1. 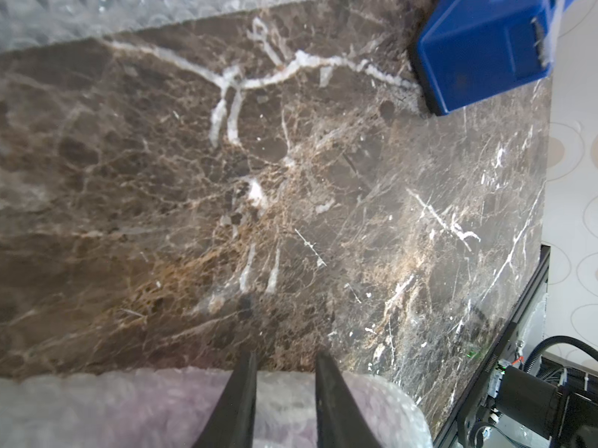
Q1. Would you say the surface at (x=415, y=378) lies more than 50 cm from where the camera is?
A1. No

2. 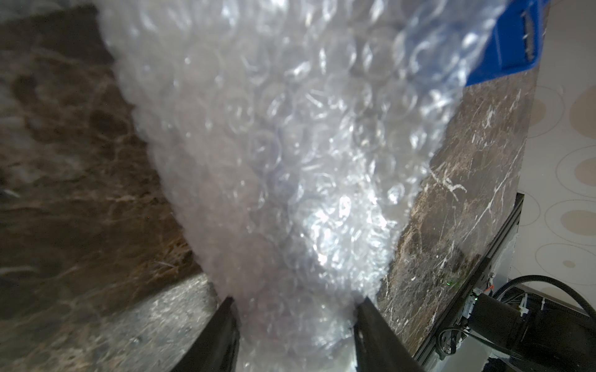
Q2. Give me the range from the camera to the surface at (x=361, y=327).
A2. 7.9 cm

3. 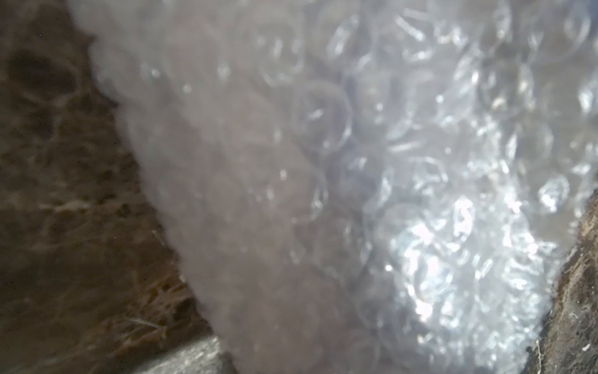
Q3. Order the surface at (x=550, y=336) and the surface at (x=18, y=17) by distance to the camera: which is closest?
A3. The surface at (x=18, y=17)

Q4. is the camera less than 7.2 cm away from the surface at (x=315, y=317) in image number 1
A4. No

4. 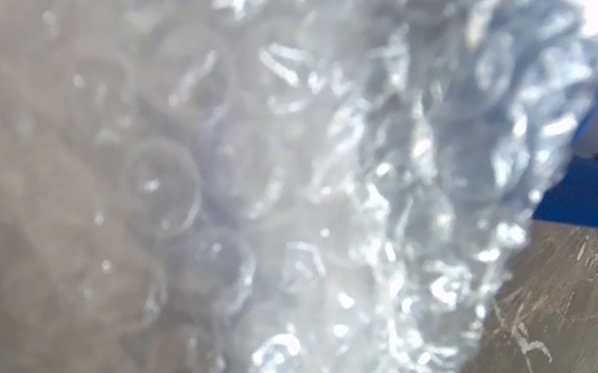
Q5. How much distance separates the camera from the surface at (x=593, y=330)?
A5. 38.1 cm

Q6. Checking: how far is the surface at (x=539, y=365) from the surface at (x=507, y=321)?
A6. 7.7 cm

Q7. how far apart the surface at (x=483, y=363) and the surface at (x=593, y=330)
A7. 16.7 cm

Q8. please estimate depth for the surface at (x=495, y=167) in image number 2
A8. 33.9 cm

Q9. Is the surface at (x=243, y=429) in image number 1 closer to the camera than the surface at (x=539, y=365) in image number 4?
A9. Yes

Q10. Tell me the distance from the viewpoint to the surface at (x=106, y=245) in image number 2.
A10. 8.2 cm

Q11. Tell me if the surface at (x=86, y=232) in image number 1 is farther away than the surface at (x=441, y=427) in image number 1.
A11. No

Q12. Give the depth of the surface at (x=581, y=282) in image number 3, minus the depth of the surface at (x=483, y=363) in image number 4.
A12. -6.6 cm

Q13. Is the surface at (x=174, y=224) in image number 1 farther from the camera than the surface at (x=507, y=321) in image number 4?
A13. No

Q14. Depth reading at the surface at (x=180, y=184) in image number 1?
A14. 10.2 cm

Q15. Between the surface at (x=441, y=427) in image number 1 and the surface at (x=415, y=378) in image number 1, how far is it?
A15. 12.0 cm

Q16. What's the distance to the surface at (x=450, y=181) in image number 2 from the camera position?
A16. 25.3 cm

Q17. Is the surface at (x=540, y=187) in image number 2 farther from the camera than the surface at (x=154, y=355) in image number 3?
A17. Yes

